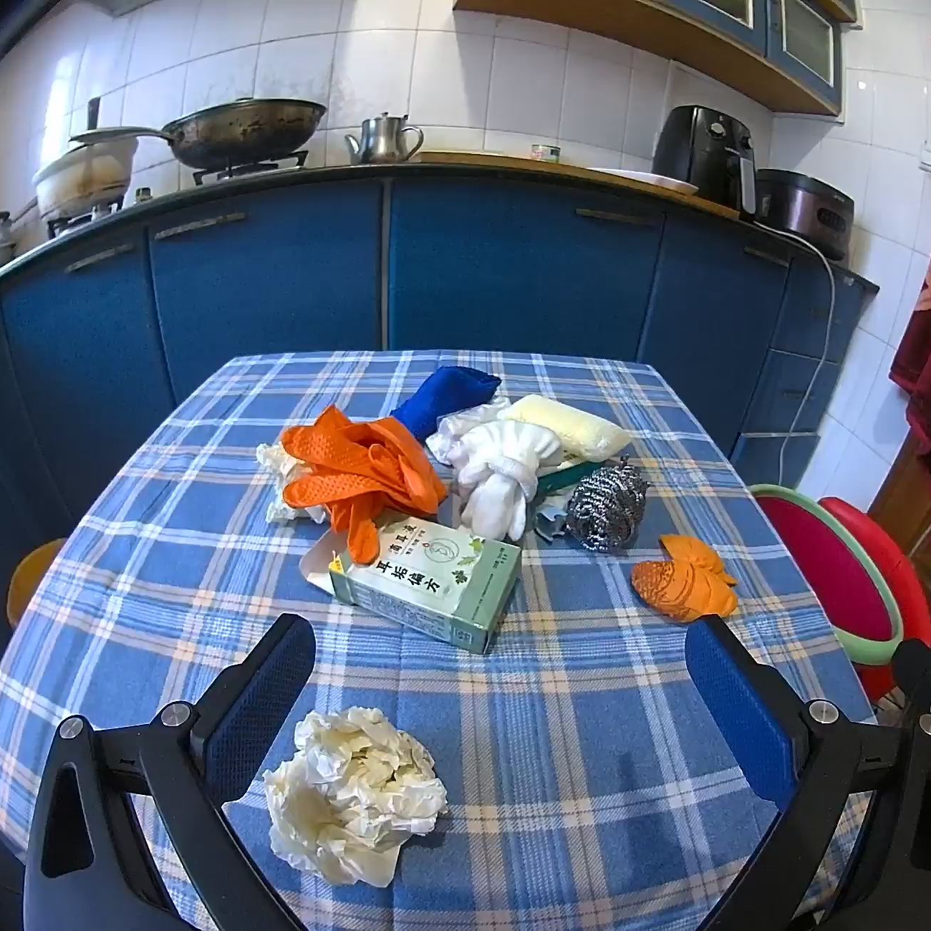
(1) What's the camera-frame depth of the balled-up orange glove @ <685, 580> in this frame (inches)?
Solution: In camera coordinates, the balled-up orange glove @ <685, 580> has a depth of 8.9 in.
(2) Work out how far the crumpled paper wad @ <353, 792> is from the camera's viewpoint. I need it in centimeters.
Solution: From the viewpoint of this photo, the crumpled paper wad @ <353, 792> is 11.2 cm away.
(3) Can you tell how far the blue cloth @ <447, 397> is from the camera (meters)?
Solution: The camera sees the blue cloth @ <447, 397> at a depth of 0.328 m.
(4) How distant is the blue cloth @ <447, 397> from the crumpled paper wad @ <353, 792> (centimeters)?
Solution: Going straight from the crumpled paper wad @ <353, 792> to the blue cloth @ <447, 397> covers 27.3 cm.
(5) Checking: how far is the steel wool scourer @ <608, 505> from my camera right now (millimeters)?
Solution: The steel wool scourer @ <608, 505> appears at a camera distance of 251 mm.
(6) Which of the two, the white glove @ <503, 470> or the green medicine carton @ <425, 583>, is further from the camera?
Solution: Of the white glove @ <503, 470> and the green medicine carton @ <425, 583>, the one farther from the camera is the white glove.
